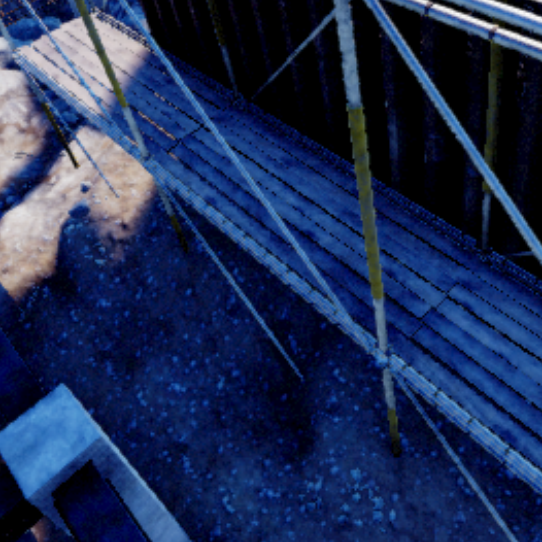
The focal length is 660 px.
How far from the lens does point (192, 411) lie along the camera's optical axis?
926 cm

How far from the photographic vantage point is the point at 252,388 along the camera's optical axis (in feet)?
30.3

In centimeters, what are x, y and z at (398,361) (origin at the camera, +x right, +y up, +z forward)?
(115, -75, 604)

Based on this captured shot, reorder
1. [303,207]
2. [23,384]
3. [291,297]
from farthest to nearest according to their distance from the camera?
[291,297], [303,207], [23,384]

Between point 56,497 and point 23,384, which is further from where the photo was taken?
point 23,384

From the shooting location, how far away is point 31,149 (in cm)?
1385

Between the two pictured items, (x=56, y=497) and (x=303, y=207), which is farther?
(x=303, y=207)

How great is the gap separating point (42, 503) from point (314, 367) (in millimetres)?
4366

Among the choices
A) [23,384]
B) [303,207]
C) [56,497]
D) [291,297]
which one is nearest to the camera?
[56,497]

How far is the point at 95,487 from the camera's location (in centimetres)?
515

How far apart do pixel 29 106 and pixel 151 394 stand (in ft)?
27.2

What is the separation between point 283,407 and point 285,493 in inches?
42.9

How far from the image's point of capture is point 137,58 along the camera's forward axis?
387 inches

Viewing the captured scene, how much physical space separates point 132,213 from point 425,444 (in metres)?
5.59

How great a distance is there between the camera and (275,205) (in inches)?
295

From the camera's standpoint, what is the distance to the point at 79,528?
16.4 feet

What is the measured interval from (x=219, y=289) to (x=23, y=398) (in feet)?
13.3

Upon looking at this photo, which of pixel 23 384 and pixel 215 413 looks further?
pixel 215 413

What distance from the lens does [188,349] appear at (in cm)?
954

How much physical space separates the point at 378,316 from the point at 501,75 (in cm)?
222

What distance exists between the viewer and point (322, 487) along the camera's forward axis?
26.6 ft

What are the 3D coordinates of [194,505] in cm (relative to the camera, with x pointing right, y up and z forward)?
(-86, -266, 851)

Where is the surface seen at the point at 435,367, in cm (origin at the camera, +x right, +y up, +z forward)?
(147, -80, 602)
